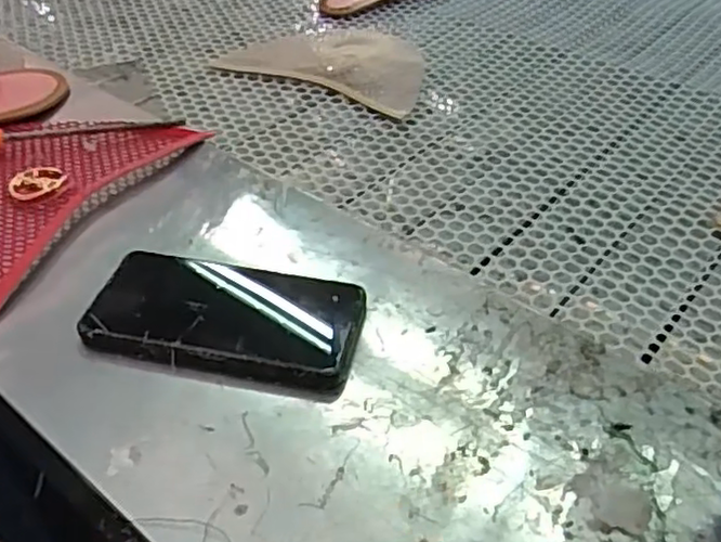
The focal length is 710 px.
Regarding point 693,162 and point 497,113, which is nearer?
point 693,162

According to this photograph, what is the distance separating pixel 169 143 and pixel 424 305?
10.70 inches

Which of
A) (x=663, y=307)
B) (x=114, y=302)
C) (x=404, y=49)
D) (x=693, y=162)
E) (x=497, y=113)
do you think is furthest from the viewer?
(x=404, y=49)

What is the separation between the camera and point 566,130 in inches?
25.85

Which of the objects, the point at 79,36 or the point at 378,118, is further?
the point at 79,36

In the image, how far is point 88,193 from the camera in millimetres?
533

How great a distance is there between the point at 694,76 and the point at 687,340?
0.389 meters

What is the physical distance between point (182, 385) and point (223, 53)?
1.605 feet

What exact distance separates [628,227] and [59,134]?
1.541 feet

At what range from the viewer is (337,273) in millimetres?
469

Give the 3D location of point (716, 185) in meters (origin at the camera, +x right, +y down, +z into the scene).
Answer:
(0.298, -0.071, 0.591)

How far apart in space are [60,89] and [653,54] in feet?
2.007

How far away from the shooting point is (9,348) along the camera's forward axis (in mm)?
420

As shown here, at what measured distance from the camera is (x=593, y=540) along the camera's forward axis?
0.336 m

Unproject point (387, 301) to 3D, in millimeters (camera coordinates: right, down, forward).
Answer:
(17, 20, 451)

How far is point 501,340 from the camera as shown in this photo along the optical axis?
1.393ft

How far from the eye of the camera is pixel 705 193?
1.909 ft

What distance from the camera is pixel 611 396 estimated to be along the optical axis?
39.1 cm

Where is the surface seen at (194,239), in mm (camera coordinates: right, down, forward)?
(-117, -23, 498)

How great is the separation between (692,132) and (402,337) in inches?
15.57

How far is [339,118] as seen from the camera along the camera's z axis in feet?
2.199

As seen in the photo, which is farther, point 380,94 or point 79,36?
point 79,36

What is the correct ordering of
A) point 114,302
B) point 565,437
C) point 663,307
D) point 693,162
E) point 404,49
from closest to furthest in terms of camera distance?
point 565,437 → point 114,302 → point 663,307 → point 693,162 → point 404,49
